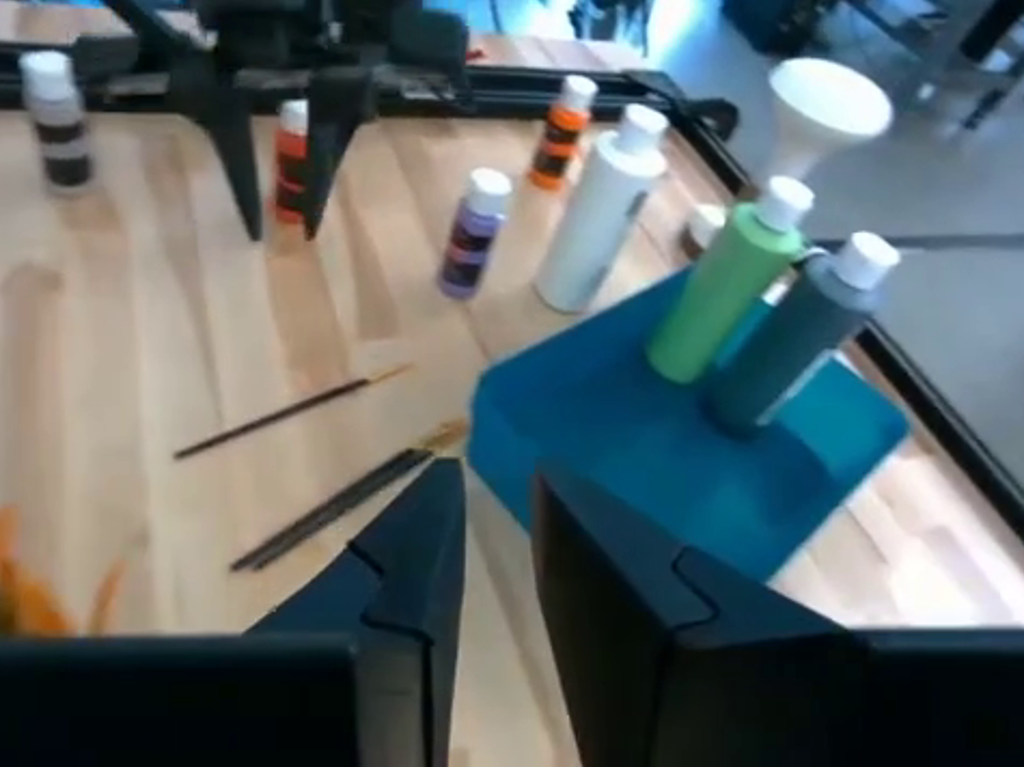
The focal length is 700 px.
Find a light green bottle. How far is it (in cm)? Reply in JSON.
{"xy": [753, 253], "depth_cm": 43.9}
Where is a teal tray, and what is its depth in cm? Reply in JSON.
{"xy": [574, 403], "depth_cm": 49.9}
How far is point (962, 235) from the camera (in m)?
2.562
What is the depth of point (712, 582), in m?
0.067
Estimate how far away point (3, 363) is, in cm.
42.0
